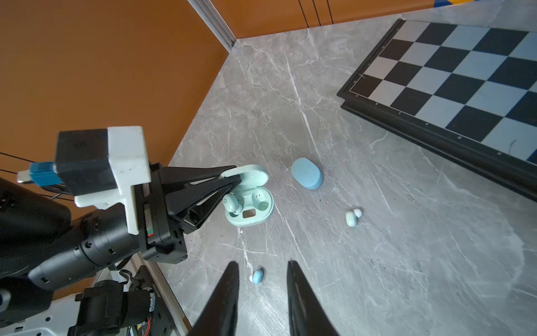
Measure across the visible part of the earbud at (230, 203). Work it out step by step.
Real size ≈ 2.7 cm
Endpoints: (224, 195), (238, 214)
Size in the image = sqrt((238 - 224)^2 + (214 - 195)^2) = 24 px
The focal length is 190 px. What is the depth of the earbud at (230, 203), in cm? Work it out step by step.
Depth = focal length * real size / size in the image = 190 * 2.7 / 24 = 21.4 cm
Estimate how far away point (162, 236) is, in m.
0.16
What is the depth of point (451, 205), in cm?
23.6
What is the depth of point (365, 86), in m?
0.32
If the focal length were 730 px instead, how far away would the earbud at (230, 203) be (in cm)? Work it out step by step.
Depth = focal length * real size / size in the image = 730 * 2.7 / 24 = 82.1 cm
